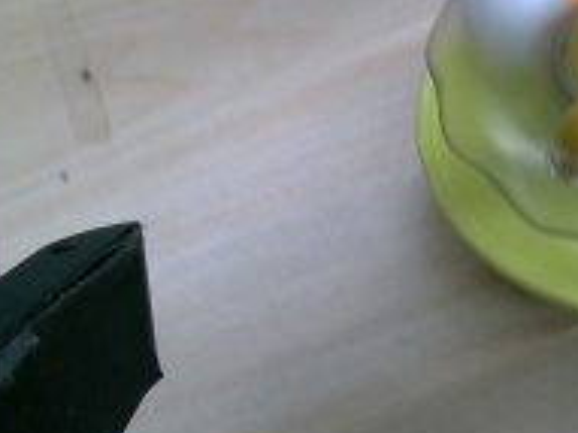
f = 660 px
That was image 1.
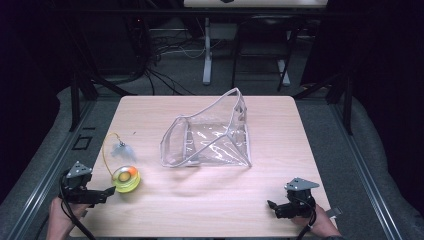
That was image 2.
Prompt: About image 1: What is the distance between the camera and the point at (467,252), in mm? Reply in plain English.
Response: Roughly 166 mm from the viewpoint.

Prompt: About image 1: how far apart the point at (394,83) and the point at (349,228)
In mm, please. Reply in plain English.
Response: About 46 mm, straight-line.

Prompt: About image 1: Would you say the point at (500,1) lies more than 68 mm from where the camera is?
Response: Yes.

